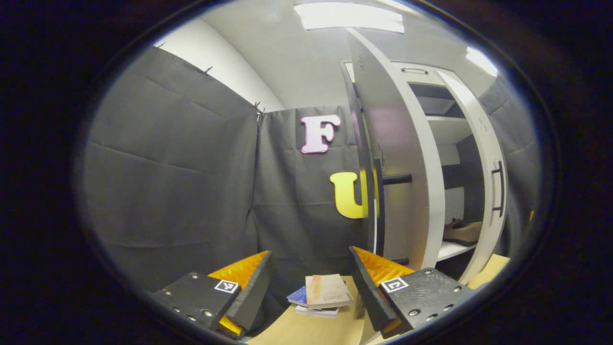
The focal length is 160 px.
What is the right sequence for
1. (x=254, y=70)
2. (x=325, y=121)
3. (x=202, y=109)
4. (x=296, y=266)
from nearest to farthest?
(x=202, y=109) < (x=296, y=266) < (x=325, y=121) < (x=254, y=70)

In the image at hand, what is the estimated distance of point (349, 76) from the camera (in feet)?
1.431

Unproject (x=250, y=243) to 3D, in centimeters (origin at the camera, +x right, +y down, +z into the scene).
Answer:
(-37.0, 51.6, 85.6)

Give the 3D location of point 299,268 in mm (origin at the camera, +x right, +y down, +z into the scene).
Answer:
(-54, 734, 862)

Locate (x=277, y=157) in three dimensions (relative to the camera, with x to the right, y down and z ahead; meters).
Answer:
(-0.212, -0.129, 1.063)

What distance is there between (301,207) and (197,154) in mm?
719

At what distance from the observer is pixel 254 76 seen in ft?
6.294

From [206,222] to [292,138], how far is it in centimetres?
84.5

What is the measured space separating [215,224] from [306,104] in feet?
10.177

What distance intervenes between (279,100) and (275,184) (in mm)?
2577

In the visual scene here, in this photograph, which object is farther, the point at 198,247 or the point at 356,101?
the point at 198,247

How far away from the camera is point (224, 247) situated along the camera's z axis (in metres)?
0.676

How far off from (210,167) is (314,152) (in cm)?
68.5

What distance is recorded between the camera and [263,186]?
1.015 meters

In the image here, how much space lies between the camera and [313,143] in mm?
1071

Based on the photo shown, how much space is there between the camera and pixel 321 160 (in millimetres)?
1024

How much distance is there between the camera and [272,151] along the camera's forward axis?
1.079 meters

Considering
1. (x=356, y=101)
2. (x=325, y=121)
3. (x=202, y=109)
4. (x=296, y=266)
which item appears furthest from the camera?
(x=325, y=121)

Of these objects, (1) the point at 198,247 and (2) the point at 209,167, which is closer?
(1) the point at 198,247

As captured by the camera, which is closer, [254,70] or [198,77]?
[198,77]

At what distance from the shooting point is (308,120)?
1.119 m

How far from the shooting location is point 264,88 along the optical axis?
222.4cm

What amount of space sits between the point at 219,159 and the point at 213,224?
0.415 meters
